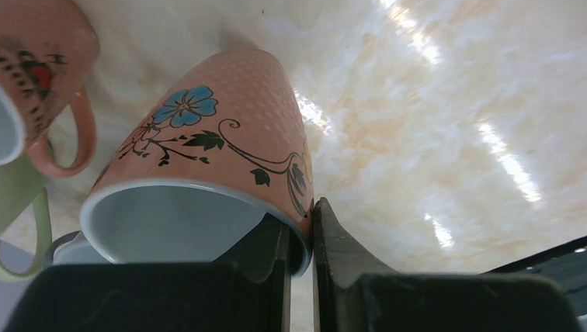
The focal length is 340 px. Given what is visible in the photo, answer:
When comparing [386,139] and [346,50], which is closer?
[346,50]

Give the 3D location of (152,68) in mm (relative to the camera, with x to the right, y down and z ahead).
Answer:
(-91, -63, 217)

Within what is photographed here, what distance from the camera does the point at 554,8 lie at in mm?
176

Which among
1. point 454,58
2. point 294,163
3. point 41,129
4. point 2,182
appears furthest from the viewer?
point 2,182

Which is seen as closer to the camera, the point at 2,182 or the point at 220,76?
the point at 220,76

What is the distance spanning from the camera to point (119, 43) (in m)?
0.207

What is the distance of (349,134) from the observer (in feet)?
0.782

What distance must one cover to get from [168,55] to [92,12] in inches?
1.84

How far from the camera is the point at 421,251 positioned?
31.8 centimetres

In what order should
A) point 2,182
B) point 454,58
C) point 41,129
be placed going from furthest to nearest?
point 2,182 → point 454,58 → point 41,129

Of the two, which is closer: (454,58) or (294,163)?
(294,163)

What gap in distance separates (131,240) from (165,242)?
0.017 metres

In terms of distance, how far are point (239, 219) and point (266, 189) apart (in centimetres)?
6.9

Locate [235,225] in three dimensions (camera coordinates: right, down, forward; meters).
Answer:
(-0.029, 0.030, 0.168)

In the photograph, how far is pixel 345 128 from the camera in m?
0.235

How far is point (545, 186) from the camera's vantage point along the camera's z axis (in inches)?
10.06

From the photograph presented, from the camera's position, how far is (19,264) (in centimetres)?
38.3

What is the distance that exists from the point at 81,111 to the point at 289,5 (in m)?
0.141

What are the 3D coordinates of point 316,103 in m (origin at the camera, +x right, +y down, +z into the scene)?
(0.015, -0.042, 0.224)

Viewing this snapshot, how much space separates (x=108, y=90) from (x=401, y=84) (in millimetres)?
196

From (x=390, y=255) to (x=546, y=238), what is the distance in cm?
13.8

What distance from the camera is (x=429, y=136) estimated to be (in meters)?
0.234

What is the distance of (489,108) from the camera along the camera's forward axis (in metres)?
0.216
